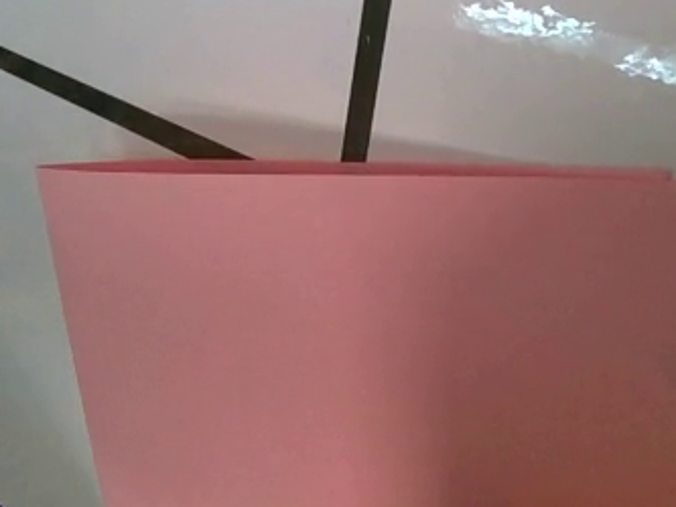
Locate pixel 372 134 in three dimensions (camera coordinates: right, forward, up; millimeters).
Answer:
(4, 93, 14)

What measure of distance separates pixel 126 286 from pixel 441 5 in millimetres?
67

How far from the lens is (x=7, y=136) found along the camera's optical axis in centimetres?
15.2

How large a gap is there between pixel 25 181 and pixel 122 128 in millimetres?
33

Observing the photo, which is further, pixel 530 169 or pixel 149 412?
pixel 149 412

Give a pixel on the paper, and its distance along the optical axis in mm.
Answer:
(390, 351), 92 mm

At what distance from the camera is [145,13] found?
118mm

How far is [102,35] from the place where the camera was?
126 millimetres

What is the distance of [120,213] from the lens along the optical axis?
121 millimetres

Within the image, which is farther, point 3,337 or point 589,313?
point 3,337

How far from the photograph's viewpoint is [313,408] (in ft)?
0.336

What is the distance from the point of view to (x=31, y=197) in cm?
15.0

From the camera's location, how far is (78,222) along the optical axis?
0.428 feet

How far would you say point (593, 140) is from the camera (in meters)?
0.074

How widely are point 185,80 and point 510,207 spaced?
5.6 cm

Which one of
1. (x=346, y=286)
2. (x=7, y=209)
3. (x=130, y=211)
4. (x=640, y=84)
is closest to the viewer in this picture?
(x=640, y=84)

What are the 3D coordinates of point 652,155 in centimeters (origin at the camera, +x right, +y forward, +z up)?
(2.9, 7.0, 0.9)

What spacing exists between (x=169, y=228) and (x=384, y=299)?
1.48 inches
